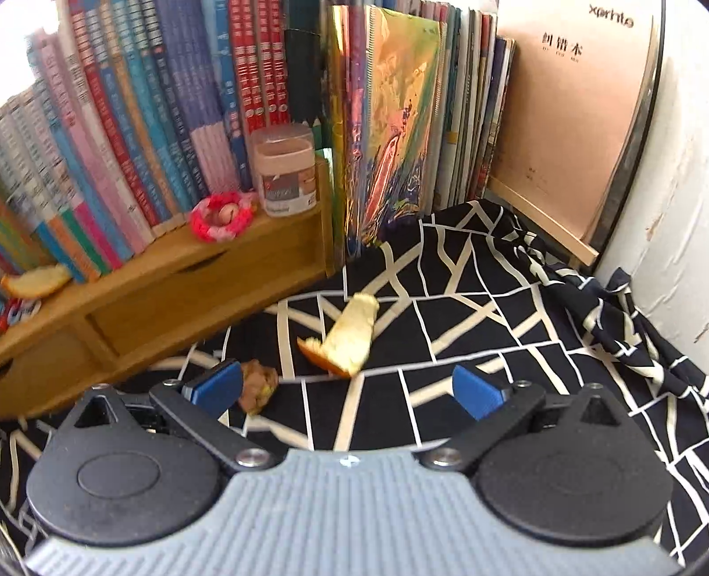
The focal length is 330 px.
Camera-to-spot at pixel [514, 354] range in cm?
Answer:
26.4 cm
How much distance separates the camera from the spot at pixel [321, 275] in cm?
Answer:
33.7 cm
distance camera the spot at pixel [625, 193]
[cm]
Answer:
25.0 cm
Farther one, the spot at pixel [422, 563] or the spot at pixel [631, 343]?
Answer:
the spot at pixel [631, 343]
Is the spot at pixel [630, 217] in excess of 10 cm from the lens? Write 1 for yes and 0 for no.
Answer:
1
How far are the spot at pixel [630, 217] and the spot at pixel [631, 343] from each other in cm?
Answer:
13.0 cm
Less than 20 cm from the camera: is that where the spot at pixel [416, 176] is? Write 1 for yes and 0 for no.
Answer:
0
